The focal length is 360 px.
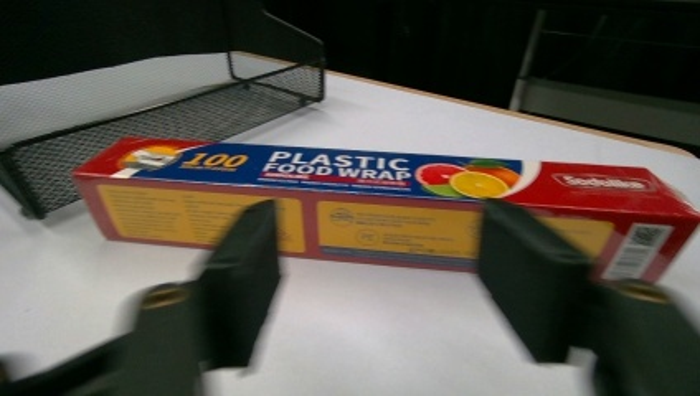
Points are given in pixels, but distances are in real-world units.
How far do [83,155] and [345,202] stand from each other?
0.620 ft

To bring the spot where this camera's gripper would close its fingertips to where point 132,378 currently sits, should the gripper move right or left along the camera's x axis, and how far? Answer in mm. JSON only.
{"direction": "left", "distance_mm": 38}

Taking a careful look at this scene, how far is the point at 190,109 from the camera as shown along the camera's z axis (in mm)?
295

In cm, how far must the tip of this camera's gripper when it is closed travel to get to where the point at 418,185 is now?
9.1

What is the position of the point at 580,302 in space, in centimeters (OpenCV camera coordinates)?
(4.5, 2.0, 6.9)

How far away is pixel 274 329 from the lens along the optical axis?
0.19 meters

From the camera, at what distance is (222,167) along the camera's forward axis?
0.700 ft

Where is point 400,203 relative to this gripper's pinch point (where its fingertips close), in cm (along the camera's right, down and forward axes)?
(1.8, -0.3, 8.0)

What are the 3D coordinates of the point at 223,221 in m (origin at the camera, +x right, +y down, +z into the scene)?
(-0.075, 0.015, 0.216)

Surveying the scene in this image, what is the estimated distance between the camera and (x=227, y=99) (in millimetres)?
320

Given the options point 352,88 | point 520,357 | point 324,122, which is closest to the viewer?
point 520,357

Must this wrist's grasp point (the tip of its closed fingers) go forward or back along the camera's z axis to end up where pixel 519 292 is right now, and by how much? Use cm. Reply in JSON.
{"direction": "back", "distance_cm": 3.3}

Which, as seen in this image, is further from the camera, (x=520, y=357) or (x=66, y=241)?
(x=66, y=241)

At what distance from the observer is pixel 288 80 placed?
374 millimetres

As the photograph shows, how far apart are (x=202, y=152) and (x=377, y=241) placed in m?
0.12

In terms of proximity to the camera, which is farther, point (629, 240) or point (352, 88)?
point (352, 88)

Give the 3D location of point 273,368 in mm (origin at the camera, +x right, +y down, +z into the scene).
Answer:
(-36, 81, 169)

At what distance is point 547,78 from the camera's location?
62.46 inches

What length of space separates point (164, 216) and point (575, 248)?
216 millimetres

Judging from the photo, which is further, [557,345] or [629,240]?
[629,240]

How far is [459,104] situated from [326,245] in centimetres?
32.2

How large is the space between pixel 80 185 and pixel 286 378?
16.7 centimetres

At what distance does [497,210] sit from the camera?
0.09 m

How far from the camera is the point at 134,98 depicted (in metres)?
0.47

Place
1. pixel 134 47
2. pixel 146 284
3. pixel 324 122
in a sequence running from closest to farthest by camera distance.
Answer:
pixel 146 284
pixel 324 122
pixel 134 47

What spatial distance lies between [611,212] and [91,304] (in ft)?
0.92

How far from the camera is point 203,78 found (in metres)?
0.55
